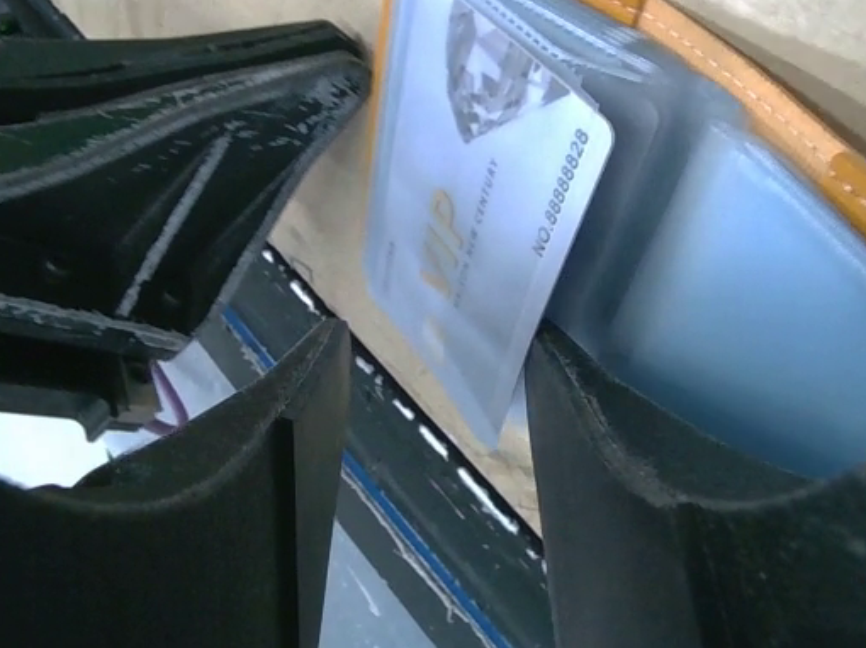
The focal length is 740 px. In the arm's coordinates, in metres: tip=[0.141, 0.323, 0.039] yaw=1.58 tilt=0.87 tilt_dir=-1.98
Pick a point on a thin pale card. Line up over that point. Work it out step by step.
Thin pale card: at (496, 138)
Going straight down, the gripper lands at: (460, 317)
Error right in the image: about 0.006 m
Error up in the image: about 0.043 m
Image right, in the arm's axes = (cos(yaw), sin(yaw)) = (cos(1.58), sin(1.58)) = (-0.009, 1.000)
Image up, in the arm's axes = (-sin(yaw), cos(yaw)) = (-1.000, -0.009)
Move = error right * image right + error up * image up = 0.006 * (-0.009, 1.000) + 0.043 * (-1.000, -0.009) = (-0.043, 0.006) m
New position = tip + move = (0.141, 0.323) + (-0.043, 0.006) = (0.098, 0.329) m
Distance to move = sqrt((-0.043)^2 + 0.006^2) = 0.043 m
Lined up before moving (within 0.02 m)? 0.043 >= 0.02, so no
